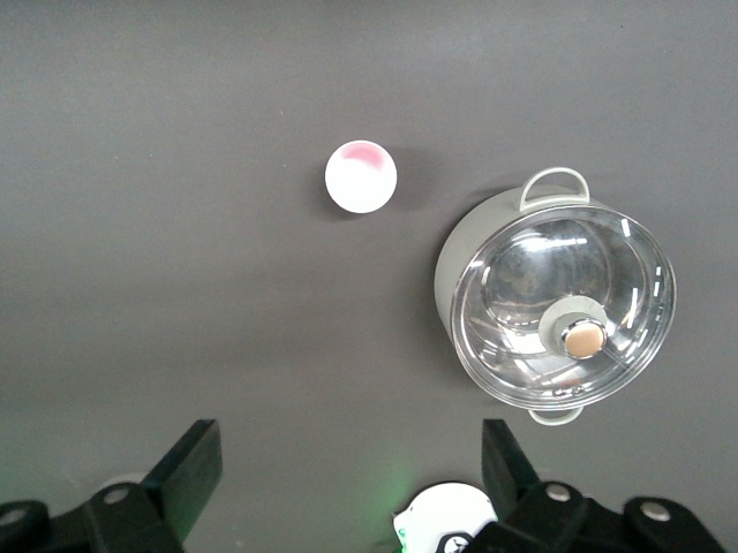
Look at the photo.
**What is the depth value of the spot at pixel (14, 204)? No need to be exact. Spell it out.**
Twenty-two inches

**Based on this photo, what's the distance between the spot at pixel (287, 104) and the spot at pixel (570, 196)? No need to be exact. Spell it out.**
Thirteen inches

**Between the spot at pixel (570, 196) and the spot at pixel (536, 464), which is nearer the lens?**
The spot at pixel (570, 196)

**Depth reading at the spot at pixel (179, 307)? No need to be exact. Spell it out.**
Twenty-four inches

